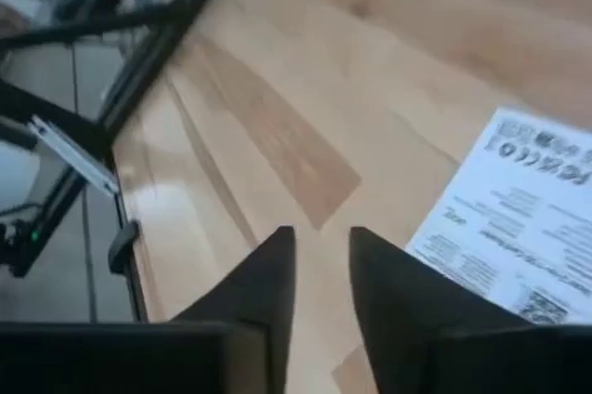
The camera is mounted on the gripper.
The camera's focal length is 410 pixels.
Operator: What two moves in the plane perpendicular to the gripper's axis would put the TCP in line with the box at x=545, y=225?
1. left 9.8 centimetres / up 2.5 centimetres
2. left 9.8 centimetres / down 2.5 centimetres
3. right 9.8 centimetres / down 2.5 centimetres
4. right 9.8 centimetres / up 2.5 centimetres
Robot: 3
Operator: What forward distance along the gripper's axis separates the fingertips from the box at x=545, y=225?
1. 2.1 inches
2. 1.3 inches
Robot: 1
